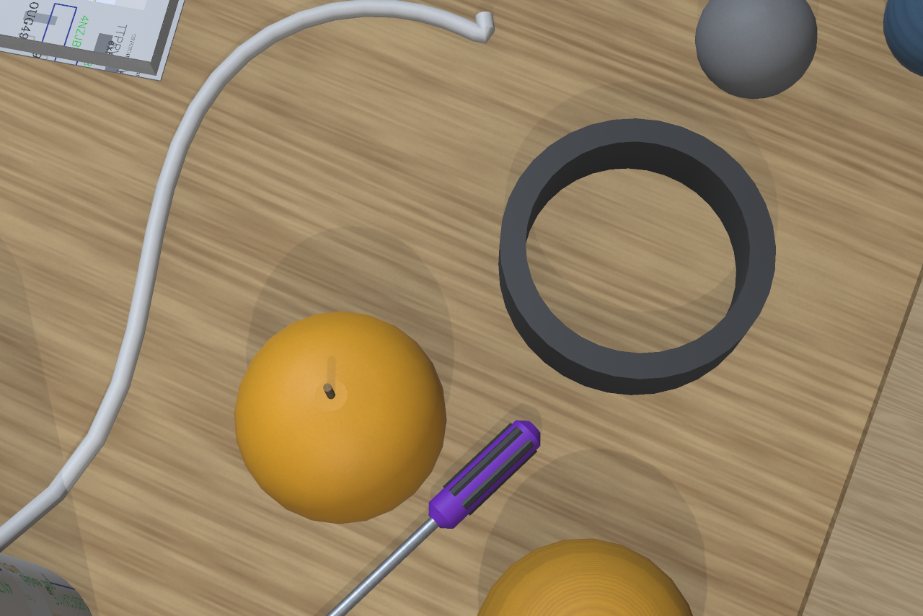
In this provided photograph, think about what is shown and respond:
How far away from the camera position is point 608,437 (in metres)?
0.443

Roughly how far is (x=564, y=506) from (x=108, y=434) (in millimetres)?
158

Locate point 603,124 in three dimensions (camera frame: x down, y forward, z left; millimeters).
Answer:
(-64, 450, -50)

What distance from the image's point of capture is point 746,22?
1.451 feet

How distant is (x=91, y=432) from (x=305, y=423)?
0.319 ft

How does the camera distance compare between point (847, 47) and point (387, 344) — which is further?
point (847, 47)

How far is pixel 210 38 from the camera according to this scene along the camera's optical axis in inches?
19.21

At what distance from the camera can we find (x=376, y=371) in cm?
38.9

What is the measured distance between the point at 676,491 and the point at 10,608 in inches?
8.49

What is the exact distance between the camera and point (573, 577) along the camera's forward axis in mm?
372

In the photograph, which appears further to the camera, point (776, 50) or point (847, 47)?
point (847, 47)

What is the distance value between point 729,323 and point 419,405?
0.111 metres

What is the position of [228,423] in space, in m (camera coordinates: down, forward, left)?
(0.040, 0.445, 0.081)

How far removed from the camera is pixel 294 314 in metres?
0.457

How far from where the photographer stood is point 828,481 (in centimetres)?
43.8

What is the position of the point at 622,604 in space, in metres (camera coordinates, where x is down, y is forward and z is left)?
(0.084, 0.367, -0.046)

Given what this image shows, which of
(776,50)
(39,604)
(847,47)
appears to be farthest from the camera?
(847,47)

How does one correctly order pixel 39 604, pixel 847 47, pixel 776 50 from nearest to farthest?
pixel 39 604 < pixel 776 50 < pixel 847 47

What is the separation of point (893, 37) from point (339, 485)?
0.254 metres

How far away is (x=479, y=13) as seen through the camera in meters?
0.483

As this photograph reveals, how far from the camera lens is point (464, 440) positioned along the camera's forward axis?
0.443 m

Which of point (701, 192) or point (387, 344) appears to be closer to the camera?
point (387, 344)

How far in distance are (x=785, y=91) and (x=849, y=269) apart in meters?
0.072
